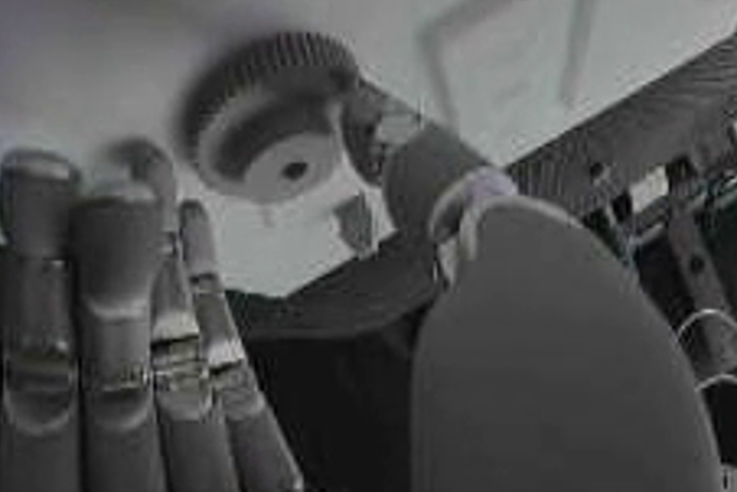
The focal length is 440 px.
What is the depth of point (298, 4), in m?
0.110
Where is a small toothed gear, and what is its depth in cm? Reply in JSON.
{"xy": [262, 128], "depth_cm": 13.1}
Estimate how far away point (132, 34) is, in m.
0.097
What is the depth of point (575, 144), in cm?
30.3
